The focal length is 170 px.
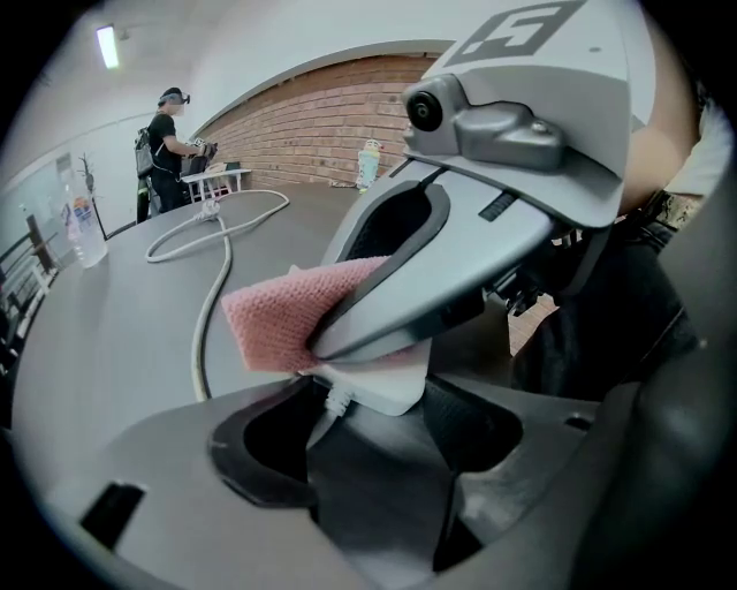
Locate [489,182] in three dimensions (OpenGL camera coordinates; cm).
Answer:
(5.3, 4.9, -6.0)

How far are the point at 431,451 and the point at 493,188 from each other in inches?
5.69

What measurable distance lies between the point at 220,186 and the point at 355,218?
2151 mm

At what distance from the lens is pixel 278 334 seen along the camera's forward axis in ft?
0.24

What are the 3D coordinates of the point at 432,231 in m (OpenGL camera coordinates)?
(0.027, 0.027, -0.071)

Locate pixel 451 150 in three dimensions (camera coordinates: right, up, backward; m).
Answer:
(0.045, 0.078, -0.074)

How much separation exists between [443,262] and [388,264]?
0.082 feet

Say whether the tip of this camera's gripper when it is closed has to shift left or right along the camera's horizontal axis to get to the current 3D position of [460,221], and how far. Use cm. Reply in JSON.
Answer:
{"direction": "right", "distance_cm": 2.9}

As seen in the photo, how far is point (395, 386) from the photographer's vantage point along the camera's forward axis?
3.35 inches

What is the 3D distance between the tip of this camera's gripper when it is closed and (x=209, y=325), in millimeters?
149

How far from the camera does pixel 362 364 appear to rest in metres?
0.09

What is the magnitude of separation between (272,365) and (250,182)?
2.10 m

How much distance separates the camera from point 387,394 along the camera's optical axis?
0.273 ft

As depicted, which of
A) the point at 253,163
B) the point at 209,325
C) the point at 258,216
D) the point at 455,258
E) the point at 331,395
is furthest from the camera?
the point at 253,163

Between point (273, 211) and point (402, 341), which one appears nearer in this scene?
point (402, 341)

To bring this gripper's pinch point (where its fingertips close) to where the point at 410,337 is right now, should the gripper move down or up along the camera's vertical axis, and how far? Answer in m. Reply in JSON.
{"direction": "up", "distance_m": 0.034}

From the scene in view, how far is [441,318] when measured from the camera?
0.223 ft

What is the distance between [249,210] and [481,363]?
0.51 meters

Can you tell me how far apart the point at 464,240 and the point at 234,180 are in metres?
2.12

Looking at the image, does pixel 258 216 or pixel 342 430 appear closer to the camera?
pixel 342 430

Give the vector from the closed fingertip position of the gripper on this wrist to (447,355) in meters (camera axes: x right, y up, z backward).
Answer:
(0.060, -0.001, -0.031)

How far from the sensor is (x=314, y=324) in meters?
0.09

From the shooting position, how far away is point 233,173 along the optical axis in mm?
1217

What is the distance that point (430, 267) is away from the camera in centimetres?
6.6

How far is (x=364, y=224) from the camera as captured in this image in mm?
101

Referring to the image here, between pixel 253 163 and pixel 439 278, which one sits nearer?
pixel 439 278

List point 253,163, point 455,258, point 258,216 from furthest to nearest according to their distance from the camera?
point 253,163 > point 258,216 > point 455,258
